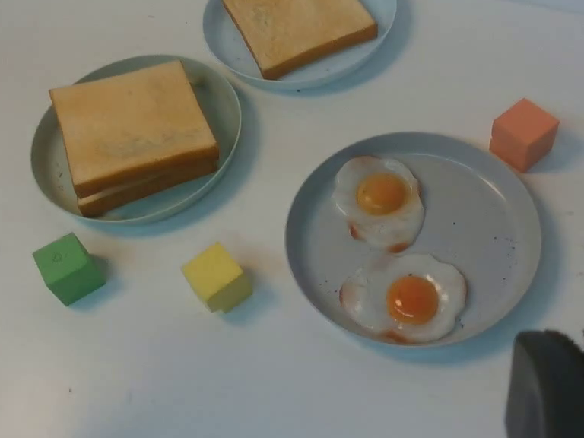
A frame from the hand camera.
### Let me know the depth of the spot at pixel (140, 344). [inches]
The spot at pixel (140, 344) sits about 20.3 in away.

### which one is more distant the spot at pixel (100, 93) or the spot at pixel (557, 229)
The more distant is the spot at pixel (100, 93).

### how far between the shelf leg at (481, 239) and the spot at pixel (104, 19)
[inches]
I can't see the shelf leg here.

### At which pixel can you see the green cube, and how far away, in inches?
(68, 268), 20.5 in

